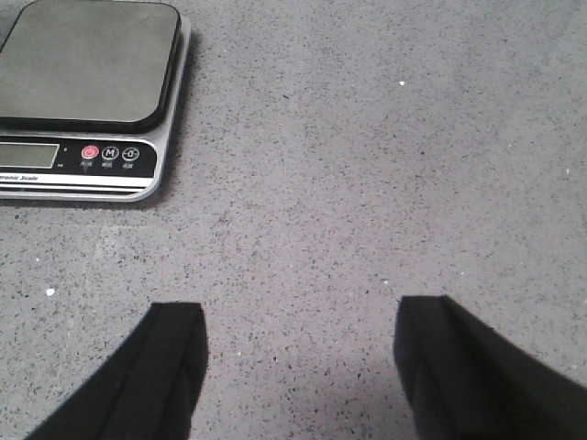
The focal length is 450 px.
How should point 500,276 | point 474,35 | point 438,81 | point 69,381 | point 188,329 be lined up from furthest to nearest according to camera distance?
point 474,35 → point 438,81 → point 500,276 → point 69,381 → point 188,329

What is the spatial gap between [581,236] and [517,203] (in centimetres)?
4.8

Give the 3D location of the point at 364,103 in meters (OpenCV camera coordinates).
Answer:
(0.065, -0.094, 0.399)

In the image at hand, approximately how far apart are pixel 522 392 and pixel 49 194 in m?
0.315

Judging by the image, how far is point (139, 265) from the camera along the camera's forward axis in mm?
309

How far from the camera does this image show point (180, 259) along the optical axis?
312mm

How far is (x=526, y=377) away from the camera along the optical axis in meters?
0.076

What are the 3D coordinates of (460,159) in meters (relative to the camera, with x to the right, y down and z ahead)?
(0.138, -0.040, 0.369)

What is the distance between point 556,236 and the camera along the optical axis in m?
0.334

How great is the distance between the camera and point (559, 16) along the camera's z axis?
477mm

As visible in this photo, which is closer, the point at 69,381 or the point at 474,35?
the point at 69,381

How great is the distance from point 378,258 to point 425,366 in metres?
0.233

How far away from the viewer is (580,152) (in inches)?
14.88

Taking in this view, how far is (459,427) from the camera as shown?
0.073 meters

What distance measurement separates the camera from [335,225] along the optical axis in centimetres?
33.2

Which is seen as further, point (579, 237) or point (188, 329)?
point (579, 237)

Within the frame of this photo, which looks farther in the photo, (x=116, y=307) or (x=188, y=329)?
(x=116, y=307)

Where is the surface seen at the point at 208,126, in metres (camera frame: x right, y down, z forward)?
(-0.068, -0.069, 0.377)

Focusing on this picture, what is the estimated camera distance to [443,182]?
0.356m

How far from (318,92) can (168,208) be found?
17.1 cm

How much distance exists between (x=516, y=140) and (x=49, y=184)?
36.5cm

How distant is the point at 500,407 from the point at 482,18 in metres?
0.484

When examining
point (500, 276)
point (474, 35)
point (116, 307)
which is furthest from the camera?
point (474, 35)
